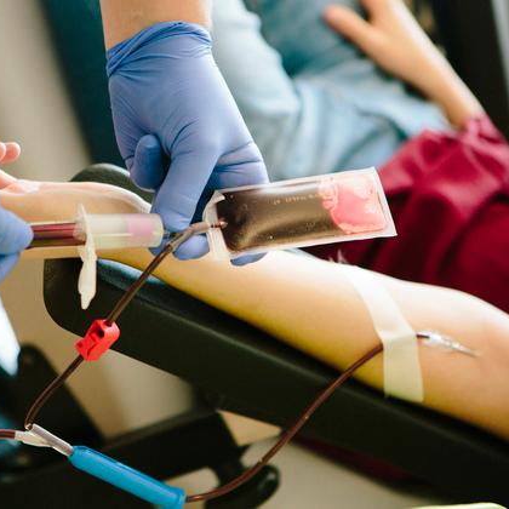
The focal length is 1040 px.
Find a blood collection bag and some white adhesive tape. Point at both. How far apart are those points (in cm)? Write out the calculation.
Blood collection bag: at (298, 212), depth ≈ 67.7 cm
White adhesive tape: at (390, 336), depth ≈ 72.7 cm
Difference in the image plane ≈ 11.1 cm
Depth difference = 72.7 − 67.7 = 5.0 cm
Distance = √(difference in the image plane² + depth difference²) = √(11.1² + 5.0²) = 12.2 cm
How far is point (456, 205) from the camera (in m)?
0.891
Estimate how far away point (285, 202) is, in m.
0.681
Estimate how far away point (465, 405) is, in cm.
73.3
